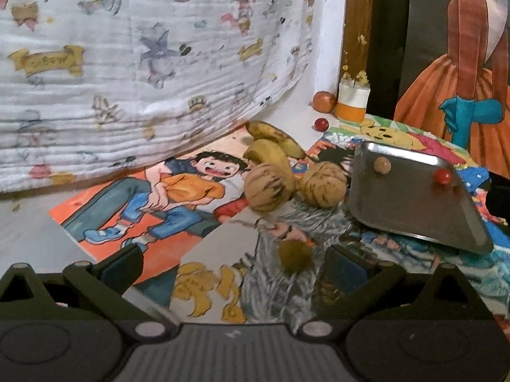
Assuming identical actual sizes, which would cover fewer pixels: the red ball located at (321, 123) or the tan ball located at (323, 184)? the red ball
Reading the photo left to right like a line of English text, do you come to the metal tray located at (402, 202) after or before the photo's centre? after
